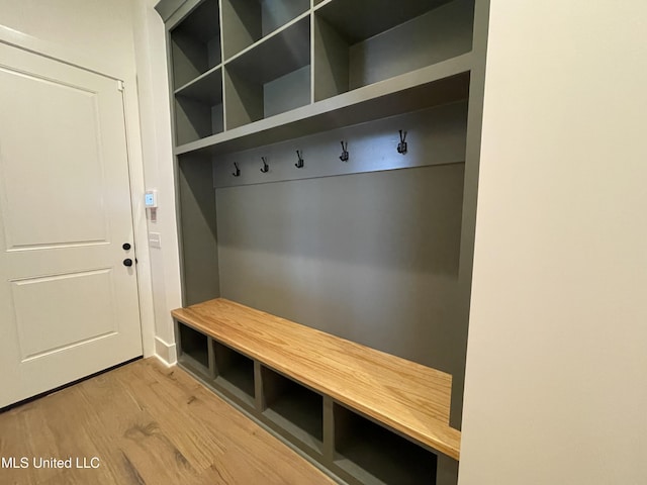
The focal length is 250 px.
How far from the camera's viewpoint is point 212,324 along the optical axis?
1.76 meters

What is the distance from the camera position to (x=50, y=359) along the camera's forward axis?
175 centimetres

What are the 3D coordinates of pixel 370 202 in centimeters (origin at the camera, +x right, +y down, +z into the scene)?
(26, -22, 141)

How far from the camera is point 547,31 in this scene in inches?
23.0

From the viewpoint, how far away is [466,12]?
1052 millimetres

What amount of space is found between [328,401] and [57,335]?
200 cm

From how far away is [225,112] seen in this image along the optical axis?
159 cm

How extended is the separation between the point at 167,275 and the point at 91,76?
1.53 m

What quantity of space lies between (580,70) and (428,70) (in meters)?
0.43

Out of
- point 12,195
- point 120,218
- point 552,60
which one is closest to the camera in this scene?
point 552,60

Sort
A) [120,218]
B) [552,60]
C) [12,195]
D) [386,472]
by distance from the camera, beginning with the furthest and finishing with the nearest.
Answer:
[120,218]
[12,195]
[386,472]
[552,60]

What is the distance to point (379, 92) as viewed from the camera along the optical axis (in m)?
0.98

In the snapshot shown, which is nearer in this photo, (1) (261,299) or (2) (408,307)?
(2) (408,307)

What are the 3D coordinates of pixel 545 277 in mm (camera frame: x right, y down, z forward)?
(554, 87, 631)

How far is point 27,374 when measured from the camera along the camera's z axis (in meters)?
1.67

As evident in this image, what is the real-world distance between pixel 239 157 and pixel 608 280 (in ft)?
6.79

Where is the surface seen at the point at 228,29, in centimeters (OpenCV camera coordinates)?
(-57, -127, 151)

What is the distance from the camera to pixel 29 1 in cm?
161

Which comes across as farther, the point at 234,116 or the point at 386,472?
the point at 234,116

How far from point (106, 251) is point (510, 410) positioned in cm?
255

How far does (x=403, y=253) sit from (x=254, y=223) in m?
1.18

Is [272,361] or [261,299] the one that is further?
[261,299]

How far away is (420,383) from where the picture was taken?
116 centimetres
